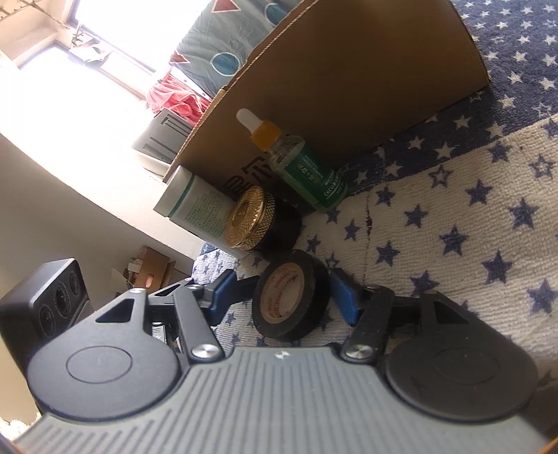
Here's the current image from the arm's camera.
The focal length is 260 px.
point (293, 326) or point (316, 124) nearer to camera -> Point (293, 326)
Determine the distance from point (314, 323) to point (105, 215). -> 1195mm
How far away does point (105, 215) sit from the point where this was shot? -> 995mm
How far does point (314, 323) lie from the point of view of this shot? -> 134mm
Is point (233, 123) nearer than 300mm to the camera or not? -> Yes
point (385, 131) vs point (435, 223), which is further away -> Point (385, 131)
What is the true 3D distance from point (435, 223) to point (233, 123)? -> 161mm
